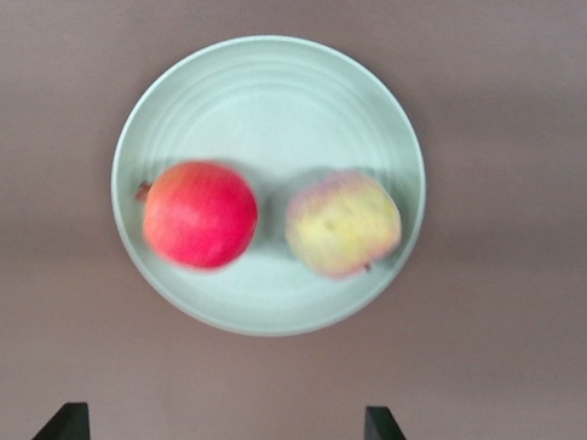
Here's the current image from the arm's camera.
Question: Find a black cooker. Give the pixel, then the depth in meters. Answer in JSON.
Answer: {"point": null, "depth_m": null}

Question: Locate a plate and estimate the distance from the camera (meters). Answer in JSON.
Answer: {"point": [271, 88], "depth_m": 0.340}

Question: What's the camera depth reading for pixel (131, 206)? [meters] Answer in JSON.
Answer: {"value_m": 0.358}

